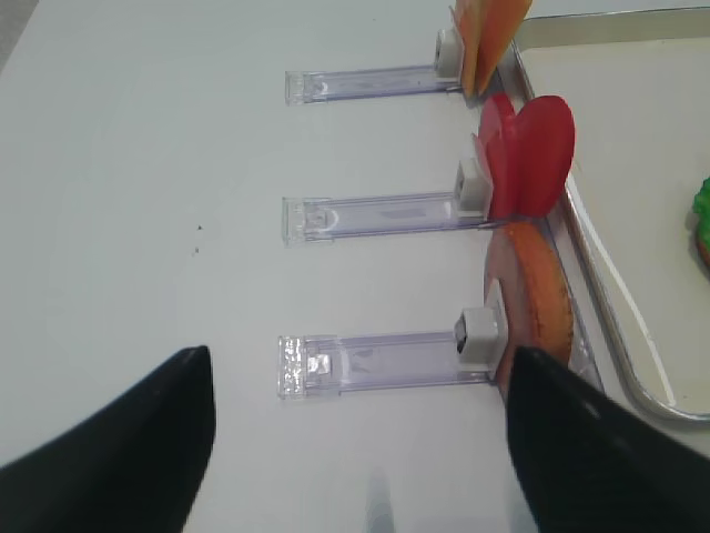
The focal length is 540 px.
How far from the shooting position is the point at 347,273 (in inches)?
14.61

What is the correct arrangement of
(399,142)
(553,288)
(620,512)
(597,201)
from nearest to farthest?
(620,512), (553,288), (597,201), (399,142)

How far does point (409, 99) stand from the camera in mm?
473

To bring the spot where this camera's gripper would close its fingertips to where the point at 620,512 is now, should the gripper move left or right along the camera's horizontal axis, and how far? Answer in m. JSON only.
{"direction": "right", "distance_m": 0.034}

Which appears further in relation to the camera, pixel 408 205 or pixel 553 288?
pixel 408 205

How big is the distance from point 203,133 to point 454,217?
0.223 meters

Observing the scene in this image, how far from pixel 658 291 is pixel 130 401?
1.149ft

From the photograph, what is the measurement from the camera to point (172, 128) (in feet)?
1.529

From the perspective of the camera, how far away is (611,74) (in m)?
0.473

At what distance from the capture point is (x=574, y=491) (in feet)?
0.288

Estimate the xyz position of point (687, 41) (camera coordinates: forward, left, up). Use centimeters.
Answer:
(48.8, -29.5, 17.8)

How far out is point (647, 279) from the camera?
1.176 ft

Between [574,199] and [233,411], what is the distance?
0.910ft

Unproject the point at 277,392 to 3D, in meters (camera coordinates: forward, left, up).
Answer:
(0.324, 0.046, -0.089)

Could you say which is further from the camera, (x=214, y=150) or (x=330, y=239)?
(x=214, y=150)

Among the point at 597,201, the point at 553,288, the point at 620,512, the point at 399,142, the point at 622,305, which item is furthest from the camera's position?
the point at 399,142

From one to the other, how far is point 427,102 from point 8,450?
386 millimetres

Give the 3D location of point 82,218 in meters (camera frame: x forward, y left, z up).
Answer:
(0.411, 0.205, 0.018)

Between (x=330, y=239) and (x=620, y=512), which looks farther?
(x=330, y=239)

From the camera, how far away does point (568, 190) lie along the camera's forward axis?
0.394 metres

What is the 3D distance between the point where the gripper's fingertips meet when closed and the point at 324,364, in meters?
0.218

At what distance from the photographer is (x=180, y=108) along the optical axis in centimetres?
48.2

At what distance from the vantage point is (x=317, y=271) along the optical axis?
0.373m

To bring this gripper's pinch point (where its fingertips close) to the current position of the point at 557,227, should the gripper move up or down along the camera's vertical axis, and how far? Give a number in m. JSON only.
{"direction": "up", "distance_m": 0.038}

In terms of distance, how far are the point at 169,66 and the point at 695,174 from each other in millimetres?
458

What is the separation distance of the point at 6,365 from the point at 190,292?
11.8 centimetres

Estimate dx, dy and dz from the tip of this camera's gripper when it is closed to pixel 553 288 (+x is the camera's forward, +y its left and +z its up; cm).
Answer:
(12.4, -8.7, 0.7)
